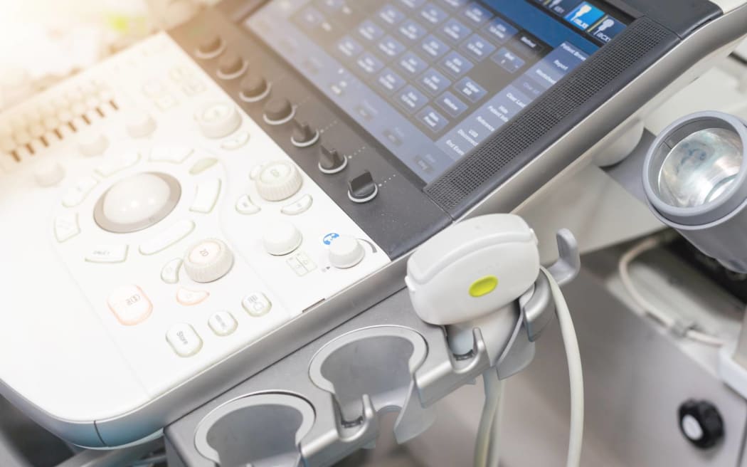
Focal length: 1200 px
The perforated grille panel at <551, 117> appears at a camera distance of 700 mm.
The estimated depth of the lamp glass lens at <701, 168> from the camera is 678 mm.
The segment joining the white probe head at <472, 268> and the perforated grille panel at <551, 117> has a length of 123 mm.
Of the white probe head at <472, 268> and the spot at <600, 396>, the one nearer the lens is the white probe head at <472, 268>.
